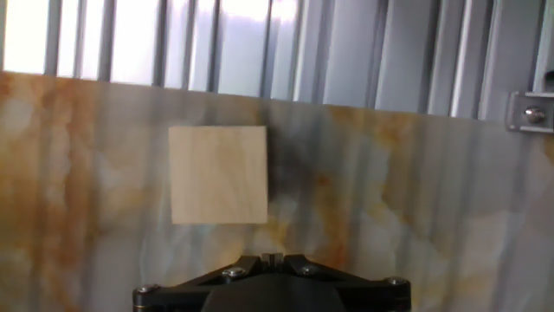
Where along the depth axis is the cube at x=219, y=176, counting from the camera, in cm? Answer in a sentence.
The cube at x=219, y=176 is at a depth of 24.0 centimeters.
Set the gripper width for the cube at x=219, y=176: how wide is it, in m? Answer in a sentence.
The real width of the cube at x=219, y=176 is roughly 0.060 meters.
